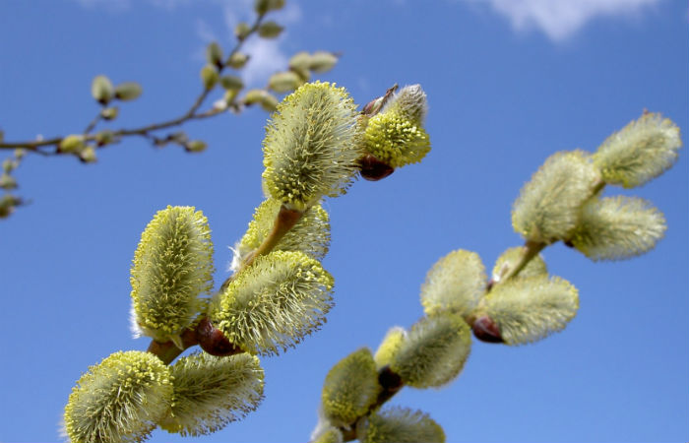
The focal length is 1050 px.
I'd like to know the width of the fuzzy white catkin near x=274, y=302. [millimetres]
~19 millimetres
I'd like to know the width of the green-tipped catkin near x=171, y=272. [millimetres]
~17 millimetres
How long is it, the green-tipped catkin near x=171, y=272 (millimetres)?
~28 millimetres
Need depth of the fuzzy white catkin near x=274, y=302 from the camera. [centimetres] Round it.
~22 centimetres
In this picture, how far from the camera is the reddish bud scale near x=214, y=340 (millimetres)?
~217 millimetres
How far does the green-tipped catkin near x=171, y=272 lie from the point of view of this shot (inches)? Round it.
~9 inches
